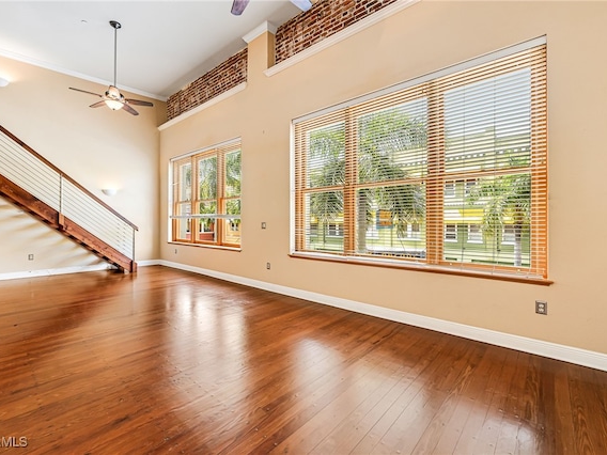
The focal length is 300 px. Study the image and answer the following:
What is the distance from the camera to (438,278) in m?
3.12

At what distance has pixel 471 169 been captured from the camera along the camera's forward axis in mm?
2971

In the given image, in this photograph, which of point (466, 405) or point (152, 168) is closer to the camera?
point (466, 405)

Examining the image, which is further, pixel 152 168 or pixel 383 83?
pixel 152 168

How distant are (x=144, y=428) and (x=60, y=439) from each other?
0.40 metres

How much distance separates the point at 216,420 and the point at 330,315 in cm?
211

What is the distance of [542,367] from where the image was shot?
2.36 m

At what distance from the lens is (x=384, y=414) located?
1.75 metres

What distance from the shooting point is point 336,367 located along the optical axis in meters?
2.30

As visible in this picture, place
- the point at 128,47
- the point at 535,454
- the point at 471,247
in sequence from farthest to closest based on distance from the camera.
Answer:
the point at 128,47, the point at 471,247, the point at 535,454

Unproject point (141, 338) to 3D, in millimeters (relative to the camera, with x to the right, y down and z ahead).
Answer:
(-1572, 1073, 2824)

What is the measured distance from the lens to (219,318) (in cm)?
342

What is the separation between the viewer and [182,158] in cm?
706

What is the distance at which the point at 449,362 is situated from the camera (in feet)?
7.96

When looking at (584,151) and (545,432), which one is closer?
(545,432)

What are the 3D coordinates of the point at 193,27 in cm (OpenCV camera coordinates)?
(-178, -324, 474)

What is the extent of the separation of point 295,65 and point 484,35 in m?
2.49

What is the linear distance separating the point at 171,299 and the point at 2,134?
4.67 meters

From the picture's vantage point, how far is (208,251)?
6.11 m

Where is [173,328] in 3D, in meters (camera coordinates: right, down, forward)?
(-1.38, 1.07, 3.10)

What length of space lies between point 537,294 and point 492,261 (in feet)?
1.44

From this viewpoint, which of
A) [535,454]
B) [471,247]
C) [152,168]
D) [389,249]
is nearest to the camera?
[535,454]

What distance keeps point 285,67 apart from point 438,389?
4516 millimetres
